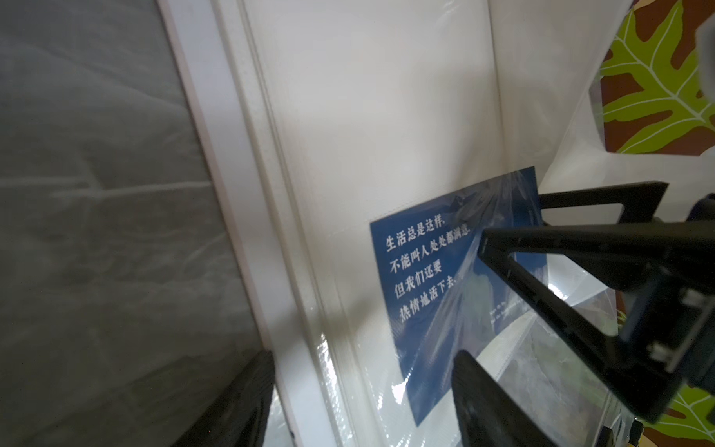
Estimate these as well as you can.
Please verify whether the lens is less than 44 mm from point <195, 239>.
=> no
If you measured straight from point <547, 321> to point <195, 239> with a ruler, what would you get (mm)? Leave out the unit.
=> 138
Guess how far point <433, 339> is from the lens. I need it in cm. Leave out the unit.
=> 13.9
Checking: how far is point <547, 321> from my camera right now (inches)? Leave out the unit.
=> 4.3
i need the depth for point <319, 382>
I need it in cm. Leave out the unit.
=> 10.9
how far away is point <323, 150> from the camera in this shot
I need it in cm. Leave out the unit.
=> 10.0
